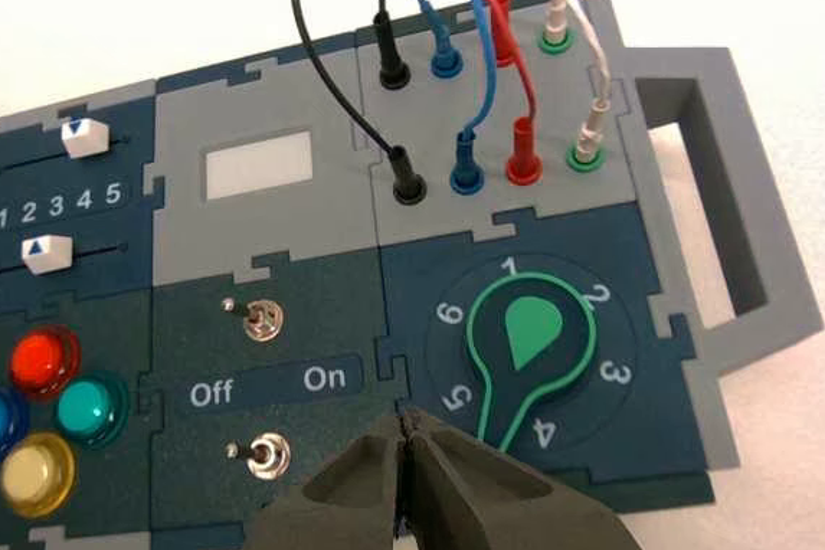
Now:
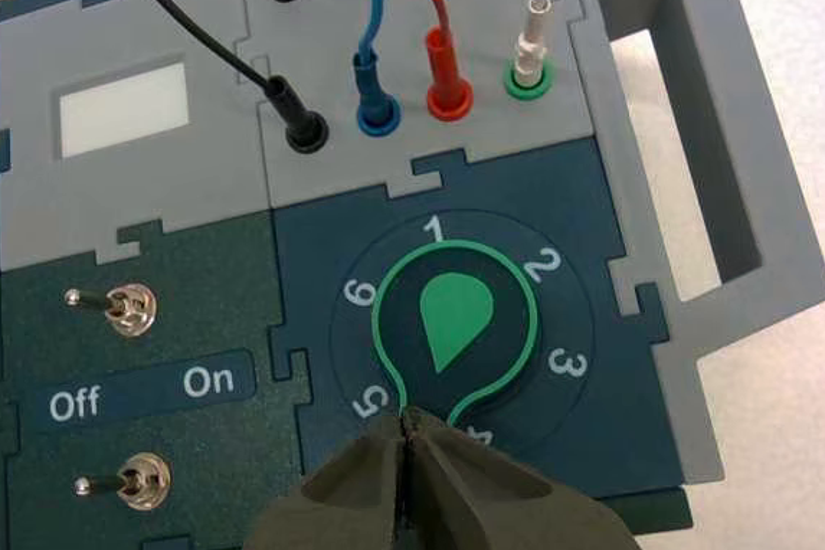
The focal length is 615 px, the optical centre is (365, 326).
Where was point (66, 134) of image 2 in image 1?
[211, 182]
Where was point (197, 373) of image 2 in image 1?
[315, 372]
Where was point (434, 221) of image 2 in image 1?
[509, 260]
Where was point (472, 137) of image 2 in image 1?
[541, 198]
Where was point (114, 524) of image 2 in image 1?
[241, 490]
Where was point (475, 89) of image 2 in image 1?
[543, 163]
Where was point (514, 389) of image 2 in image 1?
[575, 390]
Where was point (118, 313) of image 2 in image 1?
[254, 321]
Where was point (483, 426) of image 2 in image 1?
[548, 419]
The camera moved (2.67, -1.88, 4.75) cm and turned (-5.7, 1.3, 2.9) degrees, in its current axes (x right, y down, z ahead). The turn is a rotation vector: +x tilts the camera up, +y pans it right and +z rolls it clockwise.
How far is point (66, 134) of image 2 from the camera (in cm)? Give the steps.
In image 1: (211, 182)
Lens distortion: small
Corrected for the turn = (211, 182) rotated by (5.7, -1.3, -2.9) degrees = (183, 123)
Shift in x = 183 - 66 = 117 px
Pixels from centre = 183 - 365 = -182 px
Depth = (focal length * move right - pixels from centre * move ahead) / shift = (615 * 2.67 - (-182) * 4.75) / 117 = (1642.05 - (-864.5)) / 117 = 2506.55 / 117 = 21.4 cm
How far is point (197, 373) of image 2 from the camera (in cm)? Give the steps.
In image 1: (315, 372)
Lens distortion: small
Corrected for the turn = (315, 372) rotated by (5.7, -1.3, -2.9) degrees = (302, 314)
Shift in x = 302 - 197 = 105 px
Pixels from centre = 302 - 365 = -63 px
Depth = (focal length * move right - pixels from centre * move ahead) / shift = (615 * 2.67 - (-63) * 4.75) / 105 = (1642.05 - (-299.25)) / 105 = 1941.3 / 105 = 18.5 cm
